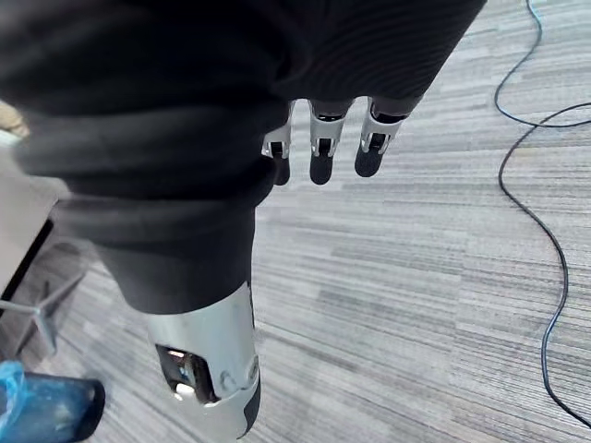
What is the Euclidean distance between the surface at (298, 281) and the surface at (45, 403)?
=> 0.777 meters
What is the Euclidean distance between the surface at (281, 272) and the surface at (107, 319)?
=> 0.790 meters
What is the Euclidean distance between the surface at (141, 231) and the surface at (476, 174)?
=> 0.801 meters
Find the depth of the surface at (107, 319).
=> 1.106 meters
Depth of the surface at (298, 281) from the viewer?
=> 0.765 meters
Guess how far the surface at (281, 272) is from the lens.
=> 0.805 meters
